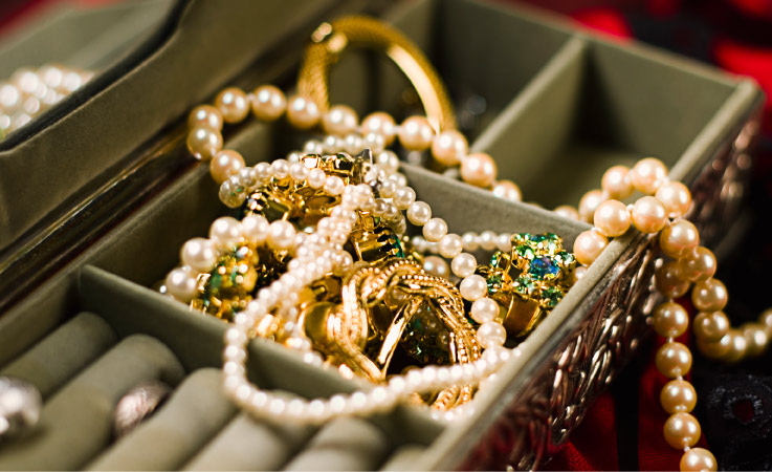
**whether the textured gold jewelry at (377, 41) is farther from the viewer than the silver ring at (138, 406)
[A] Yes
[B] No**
[A] Yes

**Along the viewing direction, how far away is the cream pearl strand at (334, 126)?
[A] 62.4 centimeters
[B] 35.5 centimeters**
[B] 35.5 centimeters

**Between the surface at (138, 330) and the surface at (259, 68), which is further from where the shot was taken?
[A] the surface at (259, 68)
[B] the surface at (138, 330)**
[A] the surface at (259, 68)

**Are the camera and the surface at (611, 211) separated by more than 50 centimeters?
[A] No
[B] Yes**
[A] No

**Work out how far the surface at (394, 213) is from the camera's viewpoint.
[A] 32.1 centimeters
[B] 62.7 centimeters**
[A] 32.1 centimeters

